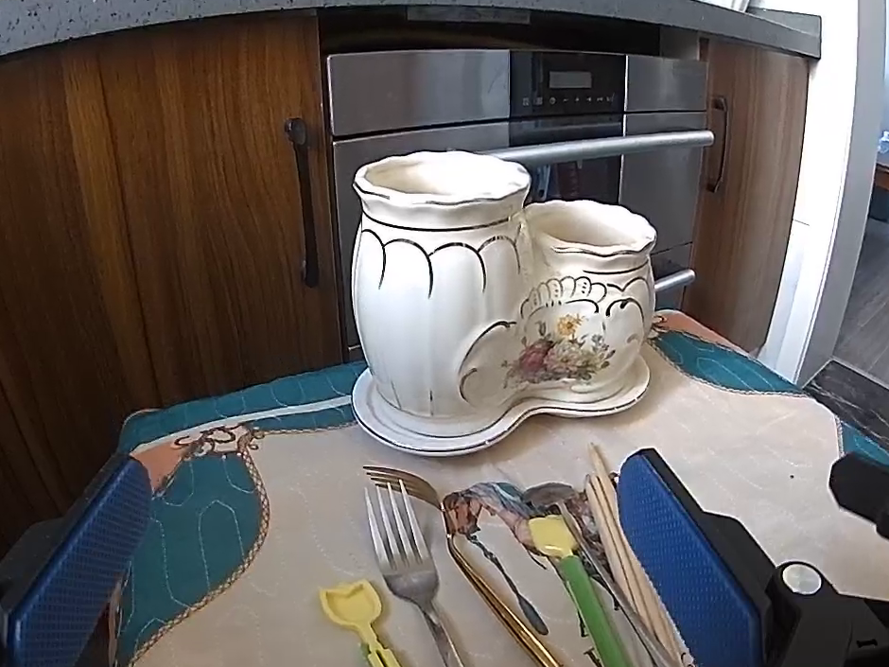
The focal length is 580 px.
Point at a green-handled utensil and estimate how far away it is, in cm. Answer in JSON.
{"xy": [604, 645], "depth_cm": 19.5}
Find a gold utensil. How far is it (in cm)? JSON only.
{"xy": [538, 645], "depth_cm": 20.1}
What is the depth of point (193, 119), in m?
0.437
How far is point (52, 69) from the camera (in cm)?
36.7
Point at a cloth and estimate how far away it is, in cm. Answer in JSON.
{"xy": [245, 626], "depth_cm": 21.7}
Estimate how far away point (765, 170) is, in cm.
88.5
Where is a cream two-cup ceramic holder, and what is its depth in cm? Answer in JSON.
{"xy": [500, 305], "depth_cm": 26.5}
